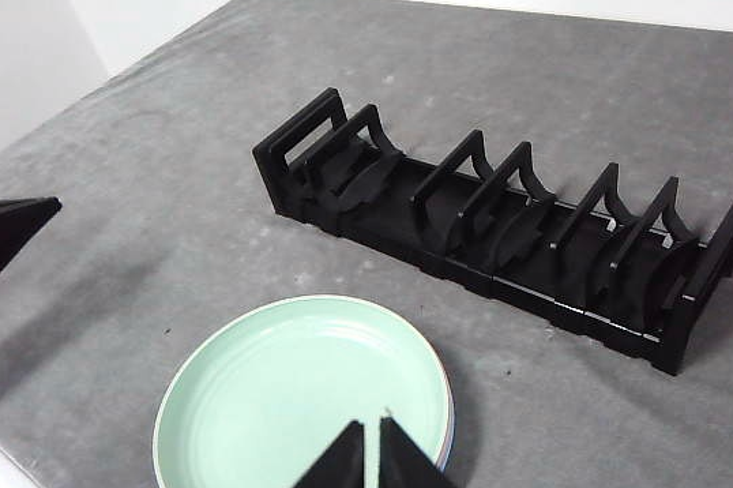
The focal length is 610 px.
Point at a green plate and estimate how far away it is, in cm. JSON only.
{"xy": [274, 383], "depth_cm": 47.0}
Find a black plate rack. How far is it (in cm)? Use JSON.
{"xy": [613, 277], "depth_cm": 40.7}
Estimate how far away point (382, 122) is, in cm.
71.6
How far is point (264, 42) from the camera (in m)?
0.928
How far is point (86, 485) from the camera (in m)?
0.458
